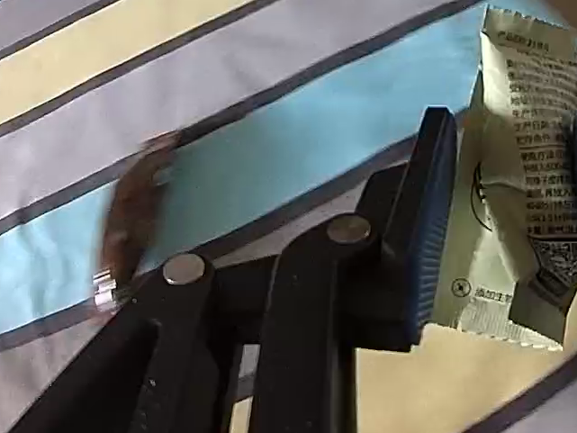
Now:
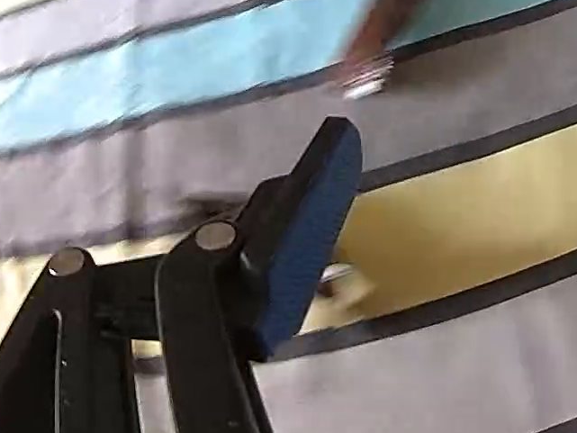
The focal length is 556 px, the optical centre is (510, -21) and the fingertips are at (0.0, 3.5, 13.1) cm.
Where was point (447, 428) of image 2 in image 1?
out of view
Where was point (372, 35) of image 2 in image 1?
[113, 263]
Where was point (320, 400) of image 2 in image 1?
out of view
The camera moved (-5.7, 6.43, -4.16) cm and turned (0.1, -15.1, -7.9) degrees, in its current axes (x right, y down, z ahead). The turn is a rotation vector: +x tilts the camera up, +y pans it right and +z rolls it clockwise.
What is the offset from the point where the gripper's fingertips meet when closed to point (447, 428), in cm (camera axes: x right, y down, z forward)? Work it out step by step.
Match in image 1: out of view, so can't triangulate
Depth by eye ≈ 12.1 cm
Right of the camera ≈ -1.8 cm
Down from the camera ≈ 13.0 cm
From the fingertips = (right, down, depth) − fingertips = (-1.8, 13.0, 12.1) − (0.0, 3.5, 13.1) = (-1.8, 9.5, -1.0) cm
Between the fingers? no
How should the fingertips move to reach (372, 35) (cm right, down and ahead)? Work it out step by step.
Match in image 1: (113, 263)
Lens distortion: too large to triangulate
Depth by eye ≈ 20.5 cm
Right of the camera = (x − centre x) × depth / focal length = (372 − 510) × 20.5 / 556 = -5.1 cm
Down from the camera = (y − centre y) × depth / focal length = (35 − (-21)) × 20.5 / 556 = 2.1 cm
From the fingertips = (right, down, depth) − fingertips = (-5.1, 2.1, 20.5) − (0.0, 3.5, 13.1) = (-5.1, -1.4, 7.4) cm
Between the fingers? no
